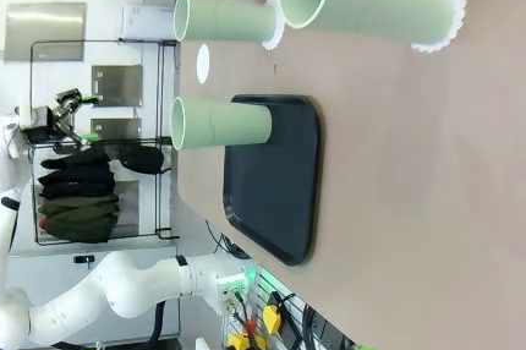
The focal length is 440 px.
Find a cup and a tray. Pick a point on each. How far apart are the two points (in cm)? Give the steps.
Cup: at (222, 124), depth ≈ 68.9 cm
Tray: at (273, 181), depth ≈ 74.5 cm
Difference across the image ≈ 12.3 cm
Depth difference = 74.5 - 68.9 = 5.6 cm
Straight-line distance = √(difference across the image² + depth difference²) = √(12.3² + 5.6²) = 13.5 cm
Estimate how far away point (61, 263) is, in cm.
429.0
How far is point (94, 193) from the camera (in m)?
4.13
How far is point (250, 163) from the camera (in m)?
0.83
